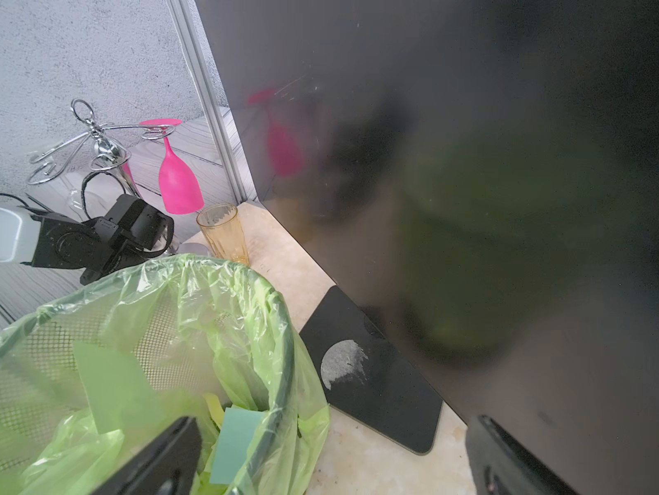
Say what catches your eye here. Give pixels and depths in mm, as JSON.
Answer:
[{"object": "green liner", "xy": [200, 274], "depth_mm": 261}, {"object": "black monitor", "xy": [500, 171], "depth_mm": 115}]

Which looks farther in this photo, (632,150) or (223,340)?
(223,340)

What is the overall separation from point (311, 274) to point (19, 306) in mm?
574

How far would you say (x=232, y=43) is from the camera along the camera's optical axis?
0.322 m

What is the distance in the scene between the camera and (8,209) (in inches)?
12.74

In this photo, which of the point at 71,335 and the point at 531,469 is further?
the point at 71,335

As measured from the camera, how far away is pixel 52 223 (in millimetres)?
348

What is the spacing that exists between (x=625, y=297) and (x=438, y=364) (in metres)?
0.139

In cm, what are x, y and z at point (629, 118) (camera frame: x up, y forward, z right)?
(3.3, 7.6, 8.4)

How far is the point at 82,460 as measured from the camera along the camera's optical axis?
18.7 centimetres

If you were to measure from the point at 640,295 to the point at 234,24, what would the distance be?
0.363 metres

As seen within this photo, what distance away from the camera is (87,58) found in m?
0.543

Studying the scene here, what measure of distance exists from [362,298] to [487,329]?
147 mm

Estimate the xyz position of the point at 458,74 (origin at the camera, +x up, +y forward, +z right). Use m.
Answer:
(0.067, 0.117, 0.054)

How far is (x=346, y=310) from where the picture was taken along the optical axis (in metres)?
0.506

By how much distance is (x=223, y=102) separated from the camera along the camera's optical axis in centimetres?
70.9

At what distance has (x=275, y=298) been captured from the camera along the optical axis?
0.217 m

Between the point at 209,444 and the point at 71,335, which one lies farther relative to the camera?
the point at 209,444
